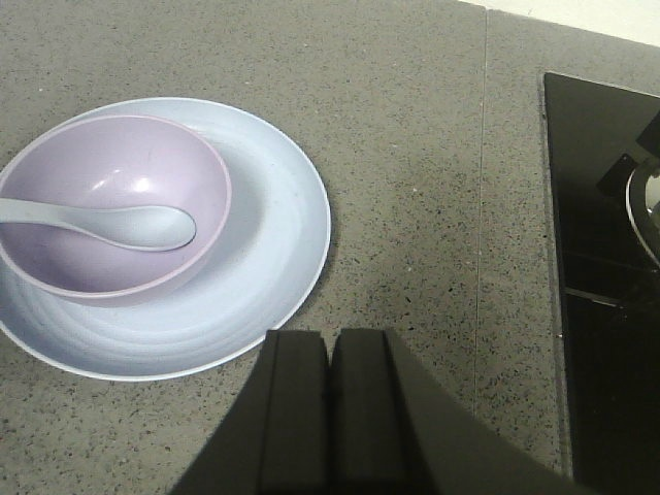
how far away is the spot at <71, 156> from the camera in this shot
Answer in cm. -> Somewhere near 33 centimeters.
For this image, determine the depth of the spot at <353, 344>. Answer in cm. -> 10 centimeters, roughly.
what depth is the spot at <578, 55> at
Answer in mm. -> Approximately 552 millimeters.
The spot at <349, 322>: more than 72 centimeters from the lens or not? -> No
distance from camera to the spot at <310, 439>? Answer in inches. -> I'd estimate 3 inches.
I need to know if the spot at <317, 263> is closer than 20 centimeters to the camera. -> No
